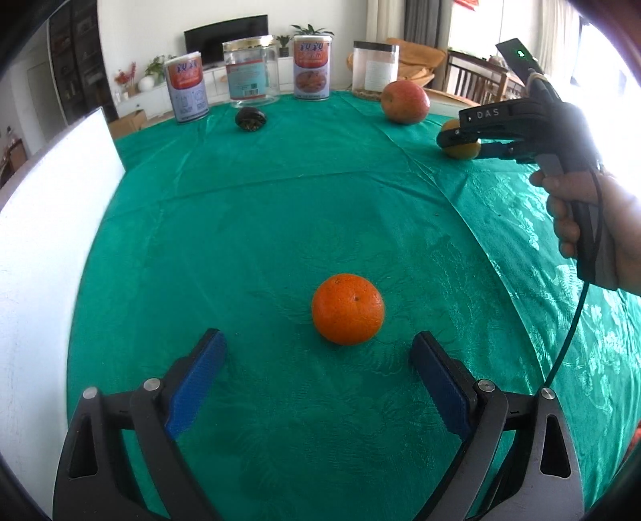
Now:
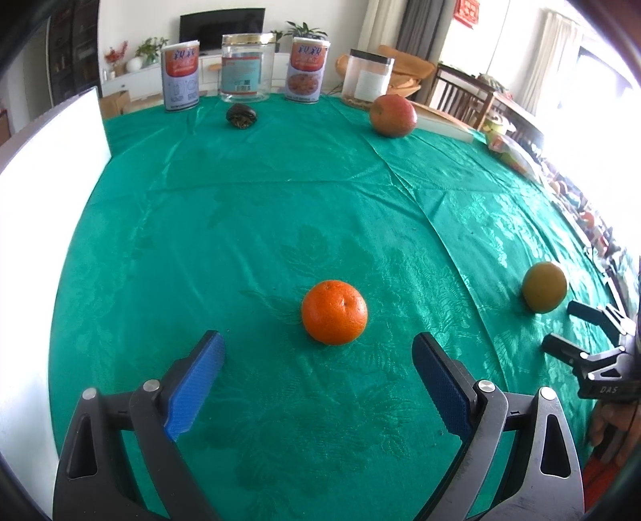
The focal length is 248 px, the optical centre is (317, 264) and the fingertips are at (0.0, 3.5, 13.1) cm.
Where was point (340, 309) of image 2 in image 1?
[350, 305]
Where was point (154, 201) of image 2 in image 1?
[166, 210]
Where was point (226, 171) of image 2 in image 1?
[236, 174]
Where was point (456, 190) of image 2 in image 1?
[478, 172]
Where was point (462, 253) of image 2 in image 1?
[490, 237]
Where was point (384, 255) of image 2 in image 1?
[404, 245]
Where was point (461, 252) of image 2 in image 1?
[489, 236]
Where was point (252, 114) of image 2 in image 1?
[260, 115]
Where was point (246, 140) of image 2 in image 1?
[256, 142]
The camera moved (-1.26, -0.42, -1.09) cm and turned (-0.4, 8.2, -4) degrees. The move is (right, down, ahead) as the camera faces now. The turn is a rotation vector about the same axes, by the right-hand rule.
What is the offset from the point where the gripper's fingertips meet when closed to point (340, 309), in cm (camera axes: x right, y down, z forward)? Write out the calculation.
Match in image 1: (350, 305)
Lens distortion: small
Corrected for the turn = (350, 305) rotated by (0.4, -8.2, 4) degrees = (311, 304)
Shift in x = 311 - 340 = -29 px
Pixels from centre = 311 - 317 = -6 px
Depth = (focal length * move right - pixels from centre * move ahead) / shift = (248 * (-1.26) - (-6) * (-1.09)) / (-29) = (-312.48 - 6.54) / (-29) = -319.02 / (-29) = 11.0 cm
Right of the camera = (x - centre x) * depth / focal length = (340 - 317) * 11.0 / 248 = 1.0 cm
Down from the camera = (y - centre y) * depth / focal length = (309 - 264) * 11.0 / 248 = 2.0 cm
Offset = (right, down, depth) - fingertips = (1.0, 2.0, 11.0) - (0.0, 3.5, 13.1) = (1.0, -1.5, -2.1) cm
Between the fingers? no
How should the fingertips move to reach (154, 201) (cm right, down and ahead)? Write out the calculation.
Match in image 1: (166, 210)
Lens distortion: too large to triangulate
Depth: about 16.8 cm
Right of the camera: about -13.4 cm
Down from the camera: about -5.2 cm
Offset = (right, down, depth) - fingertips = (-13.4, -5.2, 16.8) - (0.0, 3.5, 13.1) = (-13.4, -8.7, 3.7) cm
Between the fingers? no
